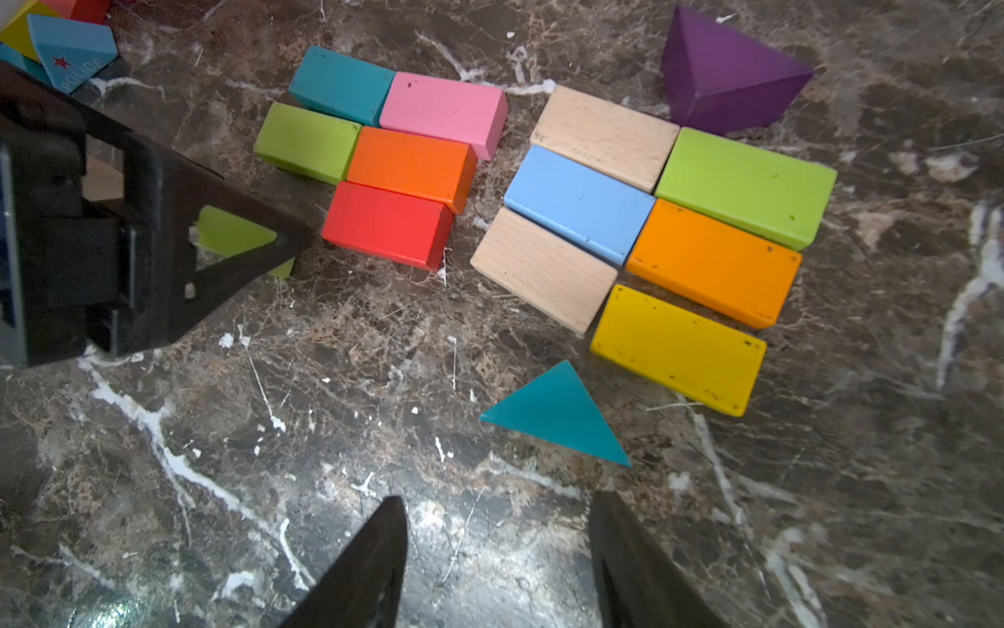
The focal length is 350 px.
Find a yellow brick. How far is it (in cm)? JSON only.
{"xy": [692, 354], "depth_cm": 13.7}
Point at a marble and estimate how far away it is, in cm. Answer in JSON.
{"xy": [200, 461], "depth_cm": 19.0}
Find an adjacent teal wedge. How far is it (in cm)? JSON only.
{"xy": [552, 411], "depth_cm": 12.9}
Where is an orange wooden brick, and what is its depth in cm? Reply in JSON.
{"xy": [702, 258], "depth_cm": 14.1}
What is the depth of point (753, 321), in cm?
13.8
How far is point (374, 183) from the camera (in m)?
0.176
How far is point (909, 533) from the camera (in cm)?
12.7
